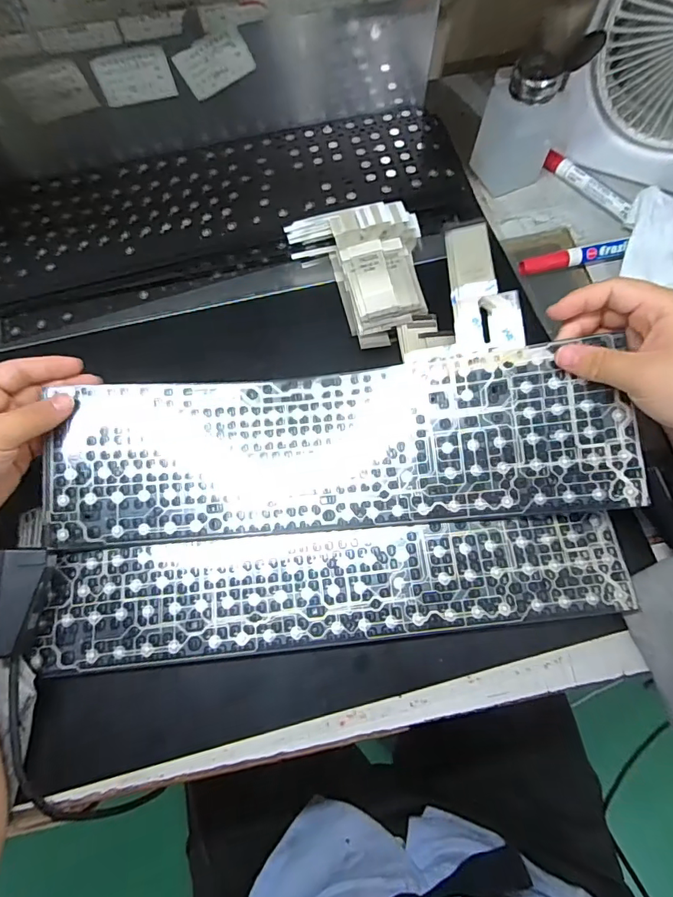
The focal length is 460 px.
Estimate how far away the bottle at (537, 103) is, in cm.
41.4
